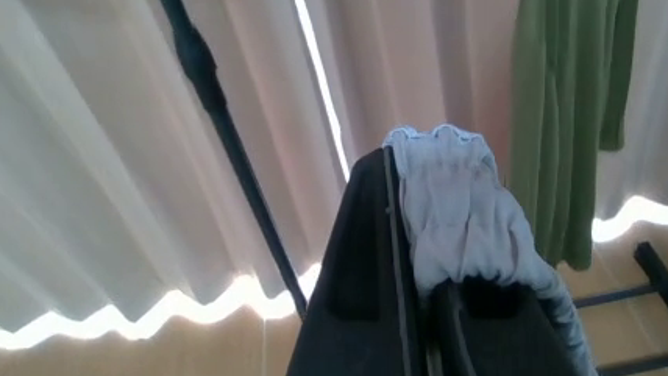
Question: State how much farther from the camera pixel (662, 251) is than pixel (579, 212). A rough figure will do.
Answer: Pixel (662, 251) sits 0.42m further back.

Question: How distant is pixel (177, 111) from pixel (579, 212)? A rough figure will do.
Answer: It comes to 0.68m.

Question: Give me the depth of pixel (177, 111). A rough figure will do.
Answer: 0.92m or so.

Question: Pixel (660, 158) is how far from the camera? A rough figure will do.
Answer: Roughly 1.09m.

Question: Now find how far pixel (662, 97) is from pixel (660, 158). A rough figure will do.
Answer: Roughly 0.18m in a straight line.

